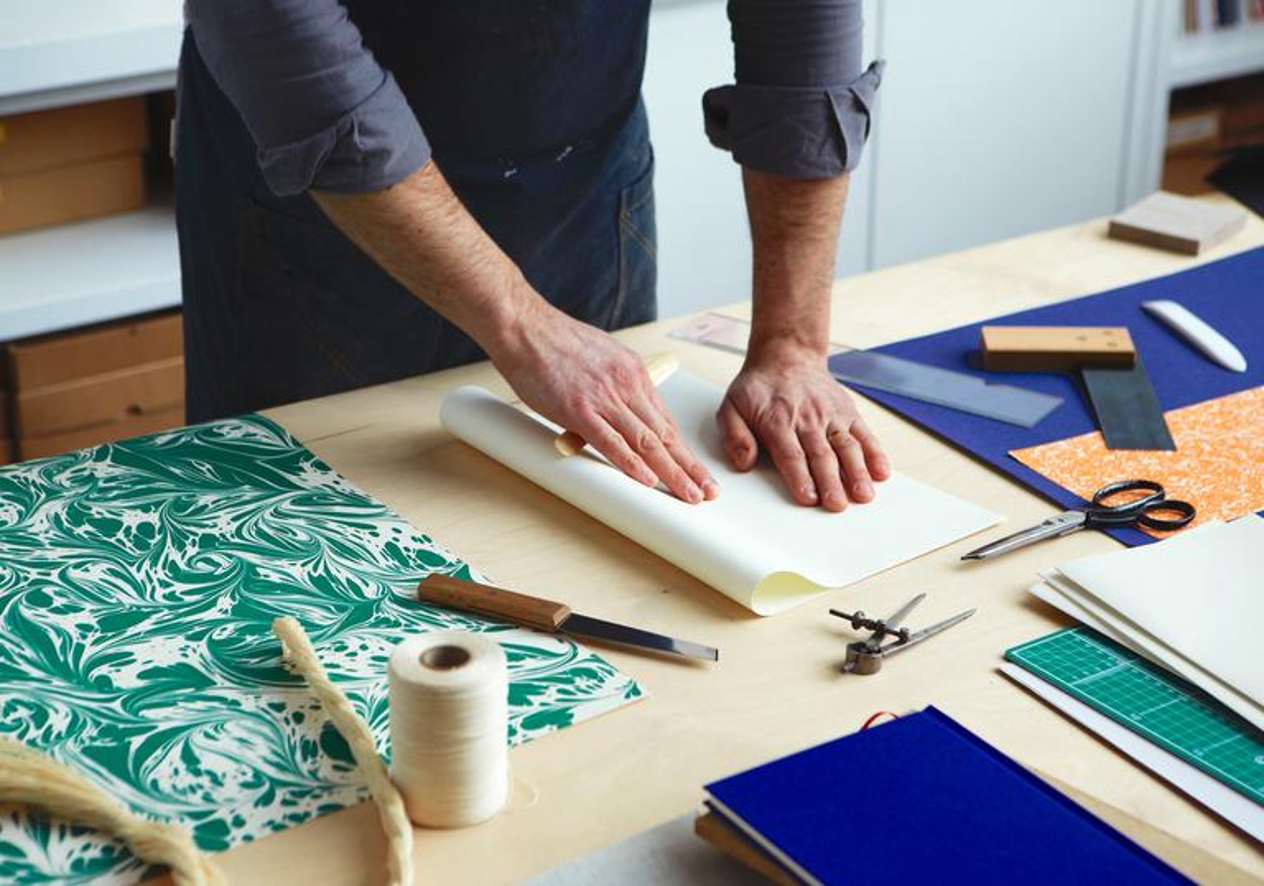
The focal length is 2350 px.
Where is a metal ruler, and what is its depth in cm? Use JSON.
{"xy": [896, 376], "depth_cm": 196.3}
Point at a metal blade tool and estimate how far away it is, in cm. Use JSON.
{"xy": [548, 615], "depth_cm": 158.5}
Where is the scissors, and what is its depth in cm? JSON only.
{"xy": [1101, 516], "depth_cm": 171.2}
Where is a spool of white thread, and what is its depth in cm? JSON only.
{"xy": [450, 728], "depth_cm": 139.2}
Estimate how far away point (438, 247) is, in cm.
181.2
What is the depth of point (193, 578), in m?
1.647
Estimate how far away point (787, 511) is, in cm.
174.6
